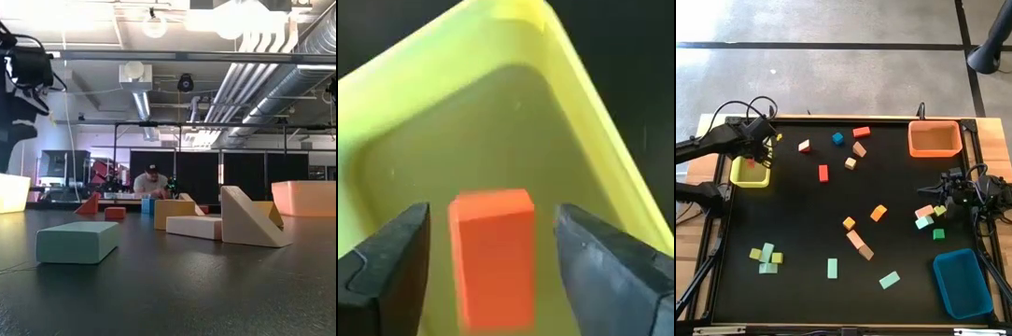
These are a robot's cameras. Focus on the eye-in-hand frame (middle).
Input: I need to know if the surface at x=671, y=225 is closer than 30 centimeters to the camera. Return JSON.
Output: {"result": true}
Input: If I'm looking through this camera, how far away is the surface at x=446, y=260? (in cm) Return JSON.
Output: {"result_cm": 19.2}
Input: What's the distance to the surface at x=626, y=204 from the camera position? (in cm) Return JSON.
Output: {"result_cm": 17.2}
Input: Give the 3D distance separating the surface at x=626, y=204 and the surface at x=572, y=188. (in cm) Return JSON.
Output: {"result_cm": 2.5}
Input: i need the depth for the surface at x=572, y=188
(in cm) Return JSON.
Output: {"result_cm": 18.3}
